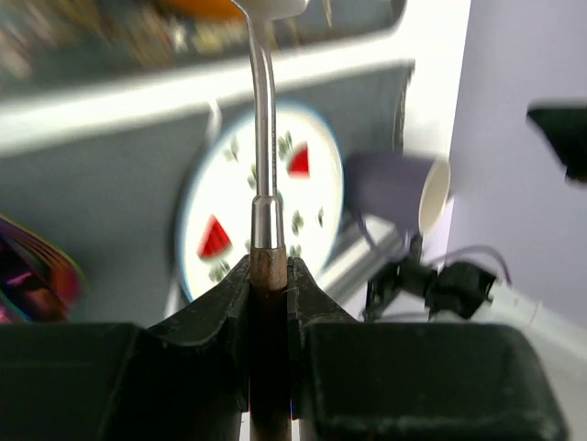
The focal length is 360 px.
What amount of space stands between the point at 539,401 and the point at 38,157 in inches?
8.58

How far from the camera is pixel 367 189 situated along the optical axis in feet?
1.287

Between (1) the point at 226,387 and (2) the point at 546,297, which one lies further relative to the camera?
(2) the point at 546,297

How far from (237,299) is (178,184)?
0.166 meters

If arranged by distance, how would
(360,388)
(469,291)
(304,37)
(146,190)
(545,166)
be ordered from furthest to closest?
(545,166)
(469,291)
(304,37)
(146,190)
(360,388)

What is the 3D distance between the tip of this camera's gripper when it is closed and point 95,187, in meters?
0.124

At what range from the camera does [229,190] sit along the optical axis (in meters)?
0.281

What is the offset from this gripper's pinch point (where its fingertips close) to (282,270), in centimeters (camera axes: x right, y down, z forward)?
(0.4, -0.2, -3.6)

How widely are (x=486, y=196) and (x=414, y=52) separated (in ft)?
1.405

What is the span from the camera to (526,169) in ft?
2.299

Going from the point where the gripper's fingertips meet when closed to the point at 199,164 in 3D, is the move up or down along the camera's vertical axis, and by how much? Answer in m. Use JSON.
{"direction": "up", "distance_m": 0.057}

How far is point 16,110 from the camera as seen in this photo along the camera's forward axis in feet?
0.564

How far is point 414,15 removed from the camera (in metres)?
0.450

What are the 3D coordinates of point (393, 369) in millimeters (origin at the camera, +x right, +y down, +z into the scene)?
(9, 13, 32)

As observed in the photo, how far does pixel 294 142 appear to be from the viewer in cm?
32.4

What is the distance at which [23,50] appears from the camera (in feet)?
0.547

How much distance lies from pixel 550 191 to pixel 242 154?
684 millimetres

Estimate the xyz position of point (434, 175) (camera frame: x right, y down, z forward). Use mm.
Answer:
(157, -51, 381)

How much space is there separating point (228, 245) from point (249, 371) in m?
0.189

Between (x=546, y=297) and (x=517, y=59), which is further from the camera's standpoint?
(x=546, y=297)

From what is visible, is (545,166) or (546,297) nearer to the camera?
(545,166)

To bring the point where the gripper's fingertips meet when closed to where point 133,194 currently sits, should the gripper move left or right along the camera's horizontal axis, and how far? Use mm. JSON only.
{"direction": "left", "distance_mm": 90}

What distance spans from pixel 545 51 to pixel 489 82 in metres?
0.092

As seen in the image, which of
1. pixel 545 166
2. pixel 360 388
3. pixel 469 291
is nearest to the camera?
pixel 360 388

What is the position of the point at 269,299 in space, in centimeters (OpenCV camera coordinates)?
(-0.5, 2.3, 11.1)

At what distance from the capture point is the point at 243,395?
98 mm

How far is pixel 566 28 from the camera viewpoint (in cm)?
58.2
